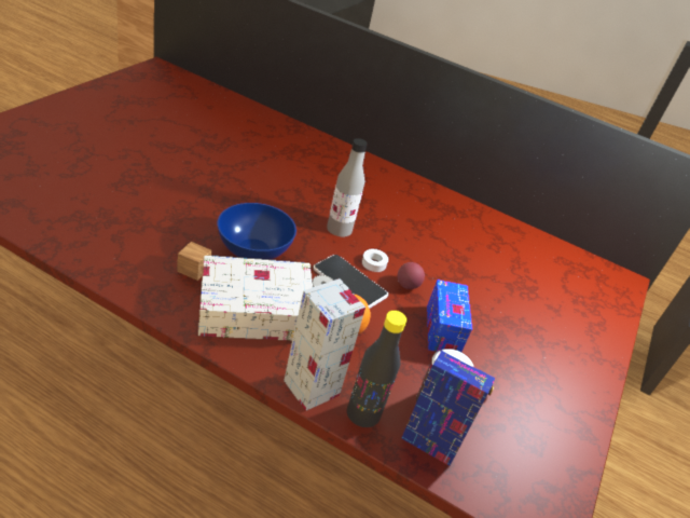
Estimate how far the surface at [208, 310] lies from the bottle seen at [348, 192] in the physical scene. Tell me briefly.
Roughly 43.8 centimetres in a straight line.
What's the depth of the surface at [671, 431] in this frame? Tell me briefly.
215.8 centimetres from the camera.
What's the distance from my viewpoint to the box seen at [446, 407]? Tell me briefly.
I'd say 98.8 centimetres.
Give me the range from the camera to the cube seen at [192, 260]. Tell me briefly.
Its depth is about 124.5 centimetres.
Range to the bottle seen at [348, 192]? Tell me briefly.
The camera is 139.8 centimetres from the bottle seen at [348, 192].
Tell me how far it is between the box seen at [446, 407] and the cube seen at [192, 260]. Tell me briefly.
I get 56.7 centimetres.
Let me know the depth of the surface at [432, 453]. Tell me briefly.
Maybe 105.5 centimetres.
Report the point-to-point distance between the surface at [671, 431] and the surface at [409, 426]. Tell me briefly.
That's roughly 151.7 centimetres.
